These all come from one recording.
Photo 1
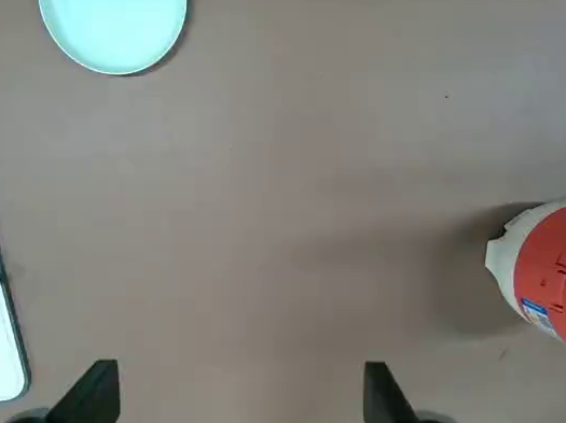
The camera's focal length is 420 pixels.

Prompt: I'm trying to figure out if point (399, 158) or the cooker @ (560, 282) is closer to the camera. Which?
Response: In the comparison between point (399, 158) and the cooker @ (560, 282), the closer to the camera is the cooker @ (560, 282).

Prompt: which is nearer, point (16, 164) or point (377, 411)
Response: Out of point (16, 164) and point (377, 411), closest to the camera is point (377, 411).

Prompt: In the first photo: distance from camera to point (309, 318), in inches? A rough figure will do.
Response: In camera coordinates, point (309, 318) has a depth of 23 inches.

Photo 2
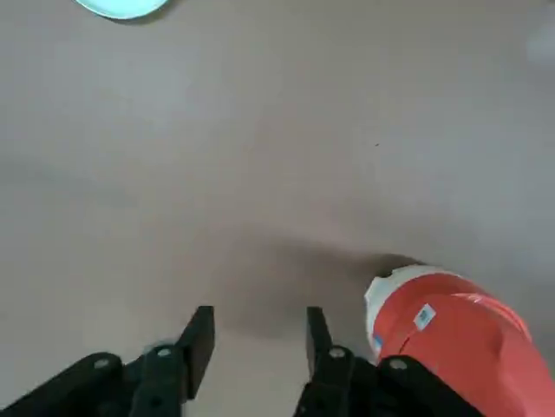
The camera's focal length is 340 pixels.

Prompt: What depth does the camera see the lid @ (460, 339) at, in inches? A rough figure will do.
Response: The lid @ (460, 339) lies at roughly 13 inches from the camera.

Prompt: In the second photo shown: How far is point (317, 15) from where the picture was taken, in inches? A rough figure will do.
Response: Point (317, 15) lies at roughly 18 inches from the camera.

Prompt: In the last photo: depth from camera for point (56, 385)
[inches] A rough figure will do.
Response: Looking through the camera, point (56, 385) is about 4 inches away.

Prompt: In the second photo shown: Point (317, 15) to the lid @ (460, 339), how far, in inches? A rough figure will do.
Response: distance from point (317, 15) to the lid @ (460, 339) is roughly 17 inches

